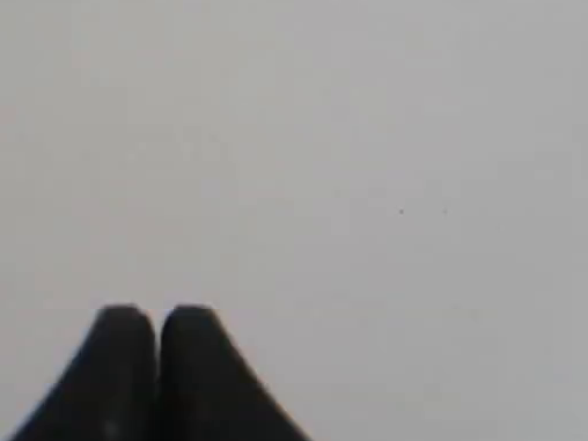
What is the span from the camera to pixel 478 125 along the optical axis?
49.6cm

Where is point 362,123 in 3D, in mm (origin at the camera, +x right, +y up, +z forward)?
(31, 44, 477)

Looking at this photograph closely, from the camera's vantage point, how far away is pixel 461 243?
0.418 meters

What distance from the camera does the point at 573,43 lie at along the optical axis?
1.947ft

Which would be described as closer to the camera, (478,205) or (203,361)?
(203,361)

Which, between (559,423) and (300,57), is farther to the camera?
(300,57)

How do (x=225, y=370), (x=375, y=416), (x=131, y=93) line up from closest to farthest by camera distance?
1. (x=225, y=370)
2. (x=375, y=416)
3. (x=131, y=93)

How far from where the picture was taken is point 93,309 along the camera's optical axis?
34.0 centimetres

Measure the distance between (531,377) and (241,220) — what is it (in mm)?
116

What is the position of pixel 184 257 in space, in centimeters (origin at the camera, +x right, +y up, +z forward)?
(-3.9, -1.3, 37.2)

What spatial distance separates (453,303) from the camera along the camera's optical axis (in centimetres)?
38.6

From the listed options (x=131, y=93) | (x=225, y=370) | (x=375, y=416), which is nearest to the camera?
(x=225, y=370)

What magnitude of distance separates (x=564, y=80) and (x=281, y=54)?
0.148m

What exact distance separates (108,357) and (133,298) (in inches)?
9.87

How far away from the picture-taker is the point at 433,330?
371 mm

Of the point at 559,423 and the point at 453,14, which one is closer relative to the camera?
the point at 559,423

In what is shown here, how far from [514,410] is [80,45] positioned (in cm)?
26.0

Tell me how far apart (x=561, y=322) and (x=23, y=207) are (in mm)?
199

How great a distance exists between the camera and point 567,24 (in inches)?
24.14

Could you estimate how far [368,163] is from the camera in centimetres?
45.0

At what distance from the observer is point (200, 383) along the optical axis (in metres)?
0.097

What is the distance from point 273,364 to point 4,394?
0.087m

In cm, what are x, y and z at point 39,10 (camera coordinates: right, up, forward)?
(-12.6, 10.5, 50.3)
